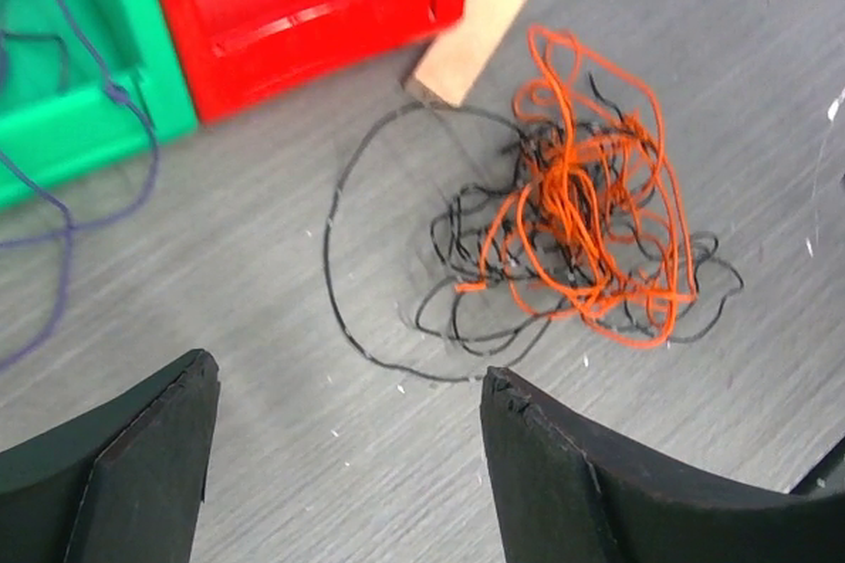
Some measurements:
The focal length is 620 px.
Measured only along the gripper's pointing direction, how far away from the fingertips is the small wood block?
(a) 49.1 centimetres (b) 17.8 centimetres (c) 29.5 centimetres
(b) 17.8 centimetres
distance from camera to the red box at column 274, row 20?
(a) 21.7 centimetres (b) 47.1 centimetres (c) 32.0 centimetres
(a) 21.7 centimetres
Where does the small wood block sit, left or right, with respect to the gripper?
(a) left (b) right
(b) right
